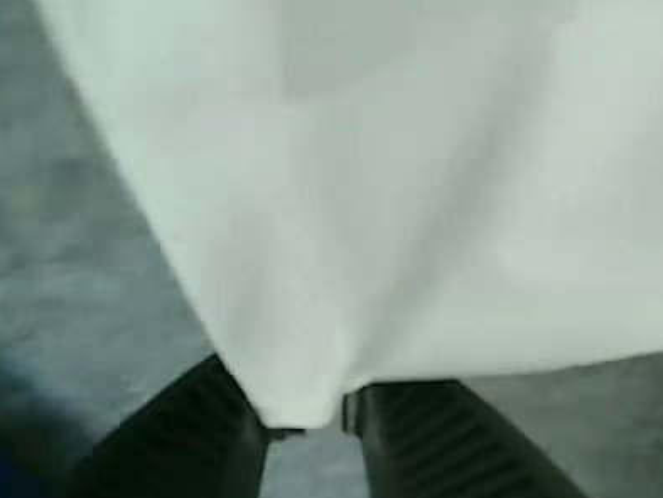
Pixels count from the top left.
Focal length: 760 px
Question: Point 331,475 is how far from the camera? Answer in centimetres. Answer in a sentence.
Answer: From the lens, point 331,475 is about 16.3 cm away.

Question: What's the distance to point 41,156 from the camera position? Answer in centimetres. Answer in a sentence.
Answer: In camera coordinates, point 41,156 has a depth of 10.5 cm.

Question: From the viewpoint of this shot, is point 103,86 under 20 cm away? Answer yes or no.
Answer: Yes

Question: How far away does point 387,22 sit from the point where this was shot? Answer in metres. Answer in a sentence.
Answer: In this image, the depth of point 387,22 is roughly 0.096 m.

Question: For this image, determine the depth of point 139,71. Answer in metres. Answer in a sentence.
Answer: Point 139,71 has a depth from the camera of 0.095 m.

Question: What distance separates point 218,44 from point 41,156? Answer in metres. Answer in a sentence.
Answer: Point 218,44 and point 41,156 sit about 0.030 m from each other.

